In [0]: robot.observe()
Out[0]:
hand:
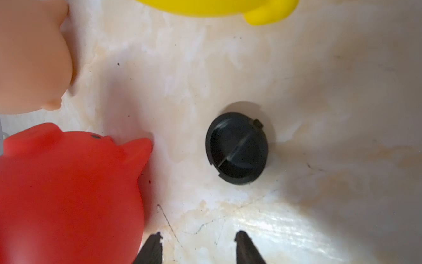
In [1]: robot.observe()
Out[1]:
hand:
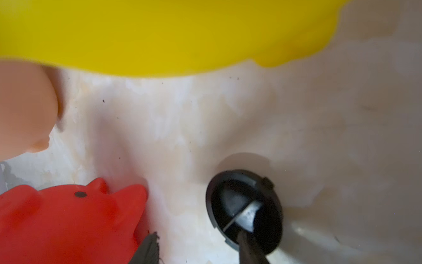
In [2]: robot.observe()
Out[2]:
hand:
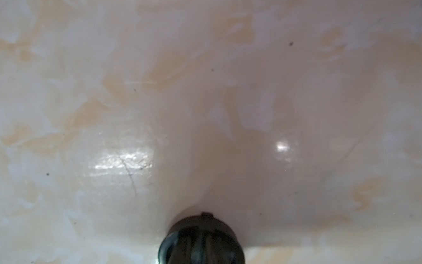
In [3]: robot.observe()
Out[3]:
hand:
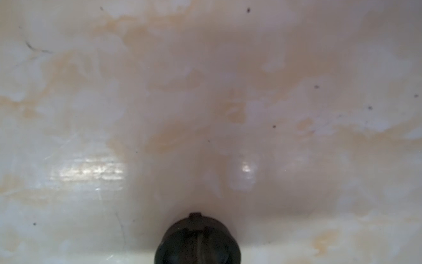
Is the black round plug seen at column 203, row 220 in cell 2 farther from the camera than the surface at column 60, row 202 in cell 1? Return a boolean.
False

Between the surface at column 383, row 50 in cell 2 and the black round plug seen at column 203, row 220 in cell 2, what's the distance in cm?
Approx. 8.7 cm

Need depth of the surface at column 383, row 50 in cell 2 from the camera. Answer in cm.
Approx. 7.2 cm

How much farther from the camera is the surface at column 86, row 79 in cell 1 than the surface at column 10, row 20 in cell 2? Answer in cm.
10.8 cm

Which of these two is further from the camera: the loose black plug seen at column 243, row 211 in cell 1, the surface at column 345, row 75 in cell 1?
The loose black plug seen at column 243, row 211 in cell 1

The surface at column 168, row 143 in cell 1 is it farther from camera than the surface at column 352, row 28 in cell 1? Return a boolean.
True

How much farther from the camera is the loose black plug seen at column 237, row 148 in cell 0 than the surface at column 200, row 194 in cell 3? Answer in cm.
2.6 cm

